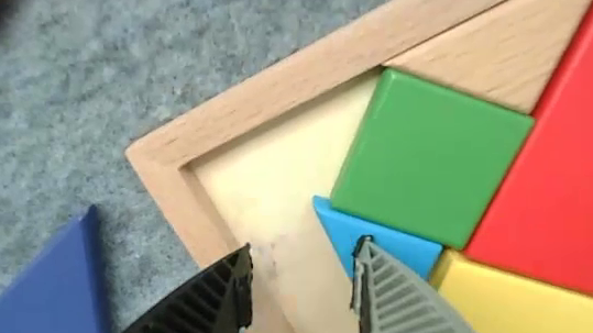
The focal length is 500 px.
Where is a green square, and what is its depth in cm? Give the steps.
Location: (428, 156)
Edges: (355, 136), (499, 186)
Size in pixels = sqrt((499 - 355)^2 + (186 - 136)^2) = 152 px
True size: about 3.5 cm
Depth = focal length * true size / size in pixels = 500 * 3.5 / 152 = 11.5 cm
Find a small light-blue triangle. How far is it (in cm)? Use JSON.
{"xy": [335, 223], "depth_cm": 12.3}
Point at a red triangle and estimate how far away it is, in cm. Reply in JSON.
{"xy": [566, 178], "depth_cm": 11.2}
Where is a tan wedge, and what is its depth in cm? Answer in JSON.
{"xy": [511, 30], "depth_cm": 10.3}
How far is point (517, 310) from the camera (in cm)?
12.7
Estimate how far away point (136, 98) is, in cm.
11.6
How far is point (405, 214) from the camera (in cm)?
11.9
